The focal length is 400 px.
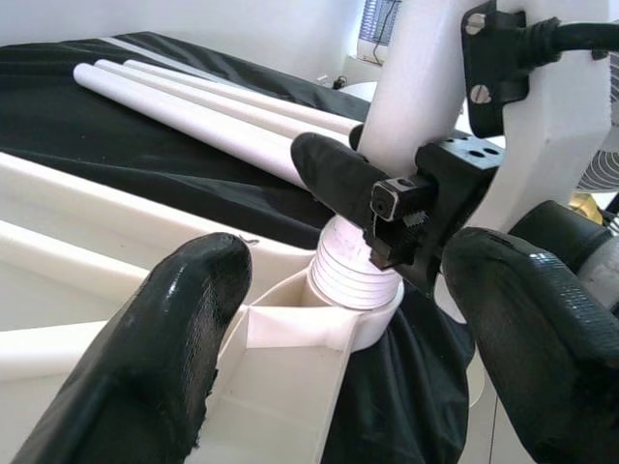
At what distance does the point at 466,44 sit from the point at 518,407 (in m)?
0.101

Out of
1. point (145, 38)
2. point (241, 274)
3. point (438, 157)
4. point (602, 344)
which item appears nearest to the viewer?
point (602, 344)

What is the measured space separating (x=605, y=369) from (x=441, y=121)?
0.112 m

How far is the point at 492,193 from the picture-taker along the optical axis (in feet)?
0.412

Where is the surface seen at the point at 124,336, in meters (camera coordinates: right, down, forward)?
(-0.029, 0.016, 0.060)

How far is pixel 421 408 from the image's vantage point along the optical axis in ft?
0.680

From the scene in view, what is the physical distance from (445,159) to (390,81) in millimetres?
40

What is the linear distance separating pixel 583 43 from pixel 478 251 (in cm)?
5.7

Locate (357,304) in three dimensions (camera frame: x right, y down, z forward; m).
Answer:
(0.023, 0.039, 0.208)

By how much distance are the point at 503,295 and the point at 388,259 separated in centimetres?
7.1

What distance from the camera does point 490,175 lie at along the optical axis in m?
0.127

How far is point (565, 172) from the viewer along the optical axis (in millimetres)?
127

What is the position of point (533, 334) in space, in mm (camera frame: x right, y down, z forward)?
(37, 18, 66)

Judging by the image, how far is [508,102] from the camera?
11.3cm

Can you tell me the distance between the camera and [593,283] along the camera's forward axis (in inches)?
4.65

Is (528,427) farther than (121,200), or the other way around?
(121,200)

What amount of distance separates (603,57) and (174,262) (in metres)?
0.134

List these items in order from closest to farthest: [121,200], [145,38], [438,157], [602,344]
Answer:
1. [602,344]
2. [438,157]
3. [121,200]
4. [145,38]

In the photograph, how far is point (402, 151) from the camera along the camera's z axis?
0.156m

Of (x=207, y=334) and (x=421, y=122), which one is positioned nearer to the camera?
(x=207, y=334)

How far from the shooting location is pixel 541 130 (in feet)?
0.361

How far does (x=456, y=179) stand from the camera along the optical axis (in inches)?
5.26

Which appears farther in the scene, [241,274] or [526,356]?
[241,274]
